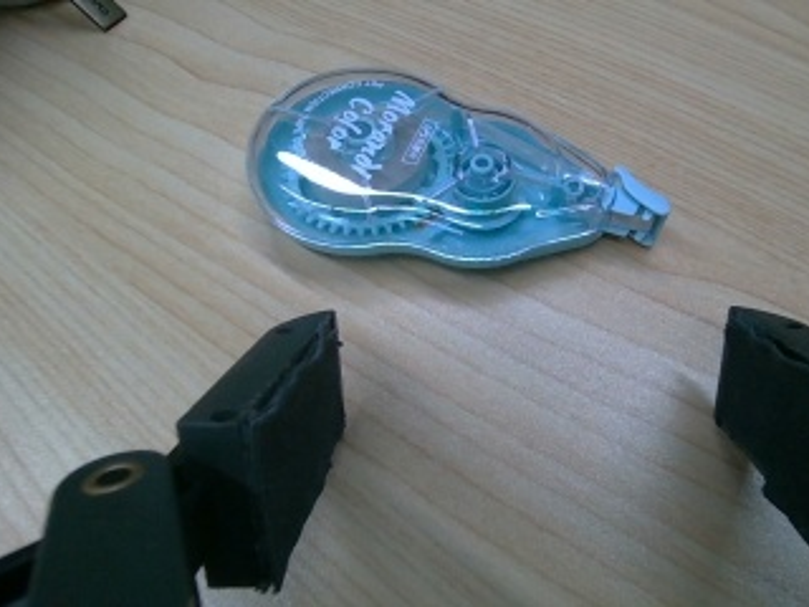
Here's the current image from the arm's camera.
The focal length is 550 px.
the correction tape dispenser real-world length = 9 cm
